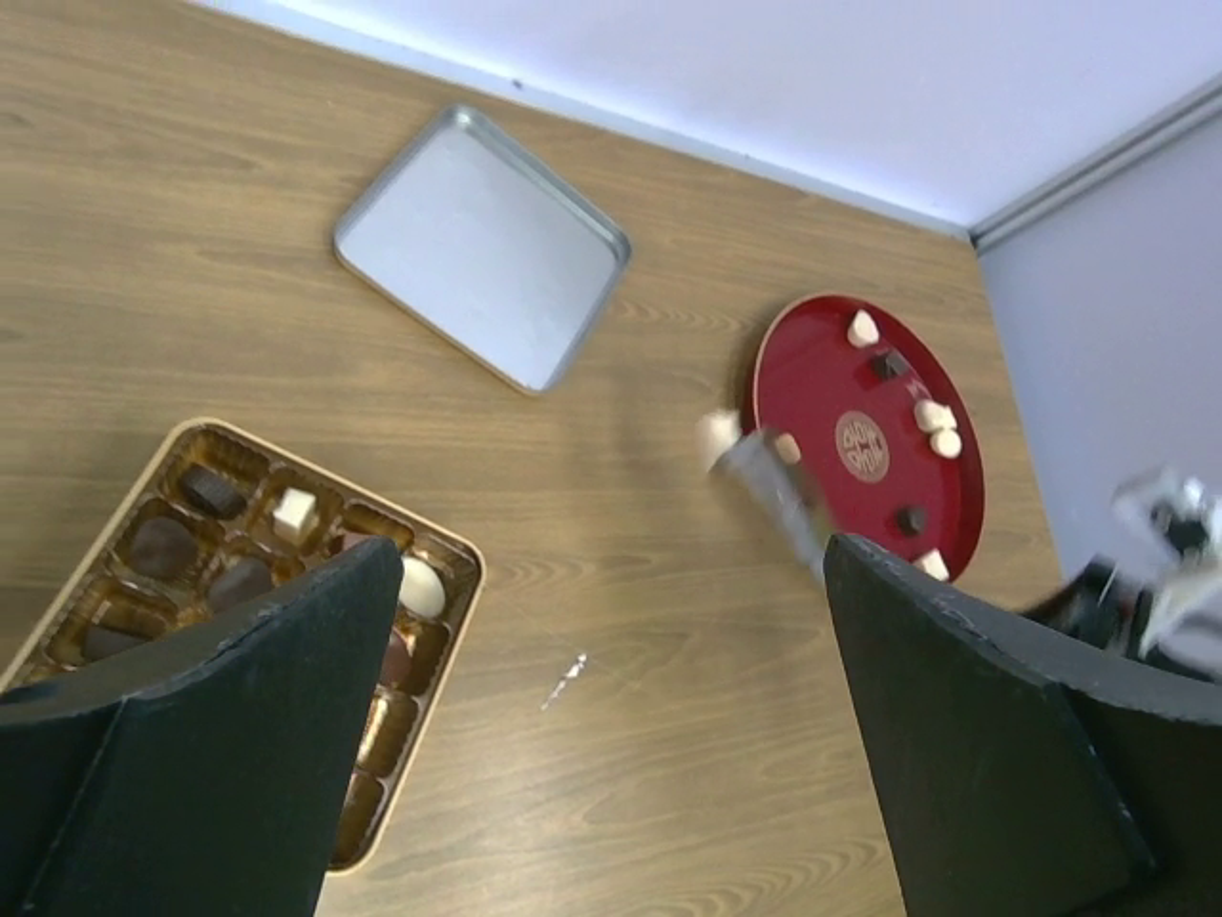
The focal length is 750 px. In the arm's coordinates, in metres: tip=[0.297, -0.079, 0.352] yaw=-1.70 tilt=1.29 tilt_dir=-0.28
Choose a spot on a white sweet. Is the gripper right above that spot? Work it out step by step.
White sweet: pixel (294, 514)
Where the gripper would land: (335, 686)
Gap right in the image: about -0.038 m
Gap up in the image: about 0.087 m
Image right, in the arm's axes = (cos(yaw), sin(yaw)) = (cos(-1.70), sin(-1.70)) = (-0.129, -0.992)
Image up, in the arm's axes = (-sin(yaw), cos(yaw)) = (0.992, -0.129)
Move = gap right * image right + gap up * image up = -0.038 * (-0.129, -0.992) + 0.087 * (0.992, -0.129) = (0.091, 0.026) m
Goal = tip + move = (0.297, -0.079) + (0.091, 0.026) = (0.388, -0.053) m
Distance to move = sqrt(0.091^2 + 0.026^2) = 0.095 m
Lined up (within 0.02 m)? 0.095 >= 0.02, so no
